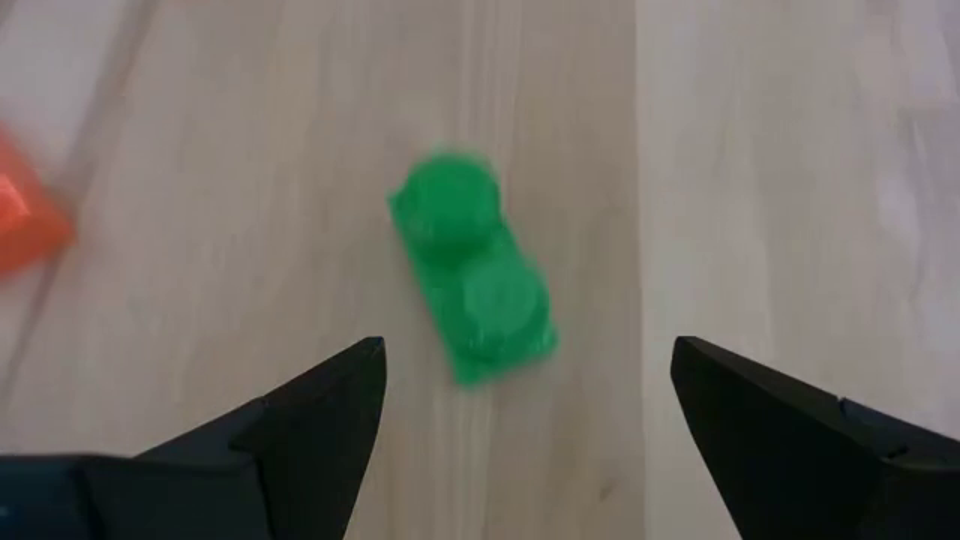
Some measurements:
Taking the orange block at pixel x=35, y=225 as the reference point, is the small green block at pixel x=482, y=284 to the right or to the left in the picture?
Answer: right
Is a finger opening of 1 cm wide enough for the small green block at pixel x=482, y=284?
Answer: no
